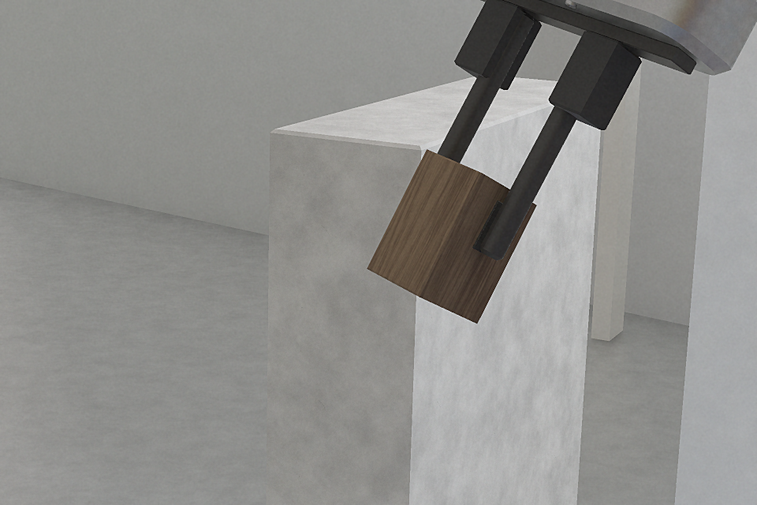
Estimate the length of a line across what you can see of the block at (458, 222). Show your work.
Real size ≈ 5.7 cm
Edge pixels: (421, 297), (483, 173)
Apparent size = √((483 − 421)² + (297 − 173)²) = 139 px
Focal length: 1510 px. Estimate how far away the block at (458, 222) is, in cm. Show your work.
Distance from the camera = focal length × real size ÷ apparent size = 1510 × 5.7 ÷ 139 = 61.9 cm
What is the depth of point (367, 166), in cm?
163.7
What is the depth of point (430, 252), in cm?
62.7
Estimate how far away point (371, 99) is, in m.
4.550
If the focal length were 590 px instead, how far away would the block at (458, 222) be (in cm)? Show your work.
Distance from the camera = focal length × real size ÷ apparent size = 590 × 5.7 ÷ 139 = 24.2 cm
